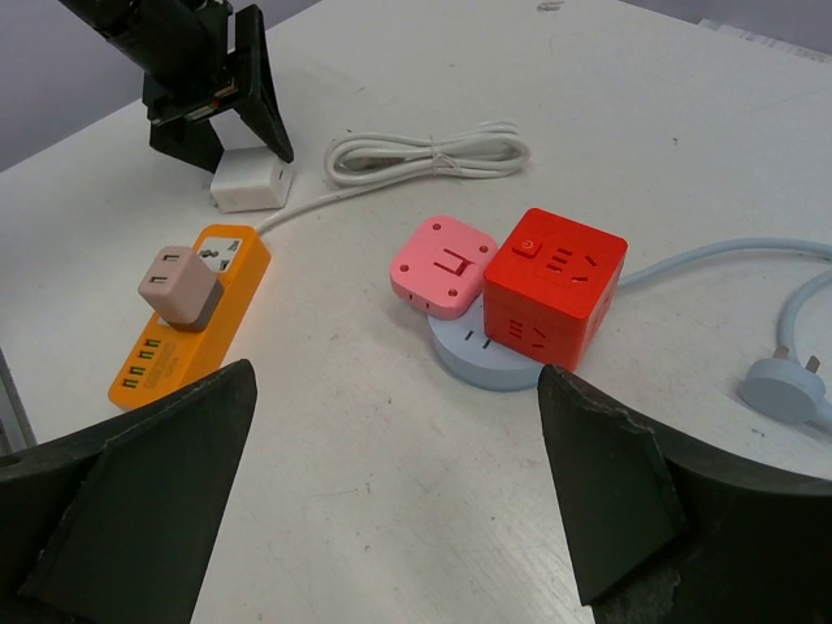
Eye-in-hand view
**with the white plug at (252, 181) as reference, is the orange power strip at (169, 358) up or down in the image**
down

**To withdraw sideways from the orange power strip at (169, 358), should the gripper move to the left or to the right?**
right

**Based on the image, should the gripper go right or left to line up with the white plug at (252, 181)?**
left

